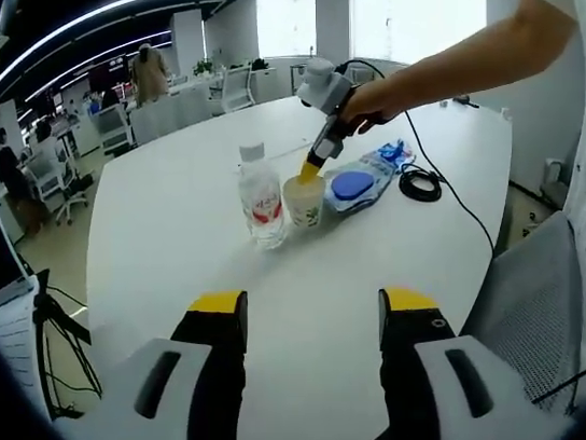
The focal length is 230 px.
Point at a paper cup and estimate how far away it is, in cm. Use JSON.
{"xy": [303, 200], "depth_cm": 34.4}
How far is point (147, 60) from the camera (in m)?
1.68
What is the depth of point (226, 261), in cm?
33.9
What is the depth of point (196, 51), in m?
4.42
